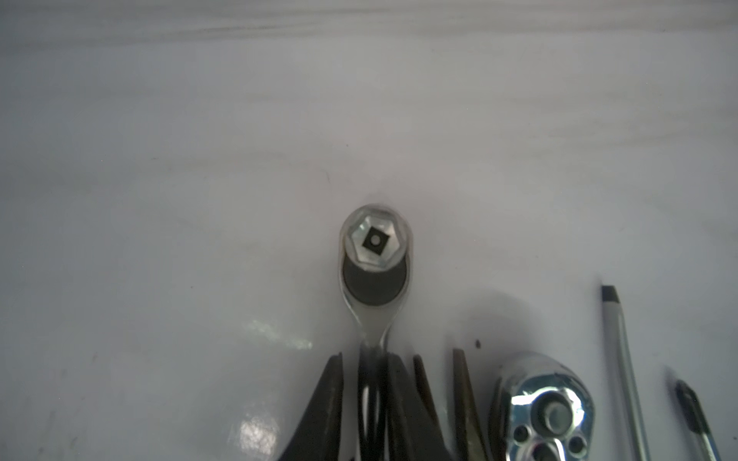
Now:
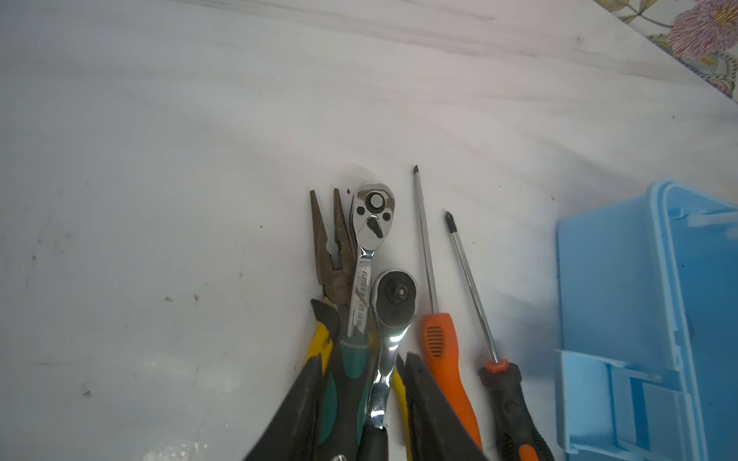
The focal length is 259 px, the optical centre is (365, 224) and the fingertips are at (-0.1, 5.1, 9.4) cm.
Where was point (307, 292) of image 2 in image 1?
out of view
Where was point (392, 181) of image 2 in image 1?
[570, 330]
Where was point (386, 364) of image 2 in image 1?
out of view
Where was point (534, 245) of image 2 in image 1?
out of view
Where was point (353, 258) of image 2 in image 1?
out of view
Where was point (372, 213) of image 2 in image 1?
[545, 437]
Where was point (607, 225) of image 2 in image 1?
out of view
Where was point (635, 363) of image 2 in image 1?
out of view
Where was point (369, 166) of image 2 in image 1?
[523, 298]
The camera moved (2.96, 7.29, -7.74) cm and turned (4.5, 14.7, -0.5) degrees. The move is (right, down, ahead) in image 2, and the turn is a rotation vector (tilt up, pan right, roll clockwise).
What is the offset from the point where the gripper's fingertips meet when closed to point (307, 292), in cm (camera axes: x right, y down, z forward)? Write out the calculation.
Same point in image 1: out of view, so can't triangulate
Depth ≈ 16.1 cm
Right of the camera ≈ -3.6 cm
Down from the camera ≈ 3.9 cm
From the fingertips = (right, down, depth) - fingertips = (-3.6, 3.9, 16.1) - (-0.1, 5.1, 9.4) = (-3.5, -1.2, 6.7) cm
Between the fingers? no
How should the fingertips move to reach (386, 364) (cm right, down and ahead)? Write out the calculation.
Same point in image 1: out of view, so can't triangulate
Depth ≈ 14.5 cm
Right of the camera ≈ 1.2 cm
Down from the camera ≈ 7.4 cm
From the fingertips = (right, down, depth) - fingertips = (1.2, 7.4, 14.5) - (-0.1, 5.1, 9.4) = (1.3, 2.3, 5.1) cm
Between the fingers? no
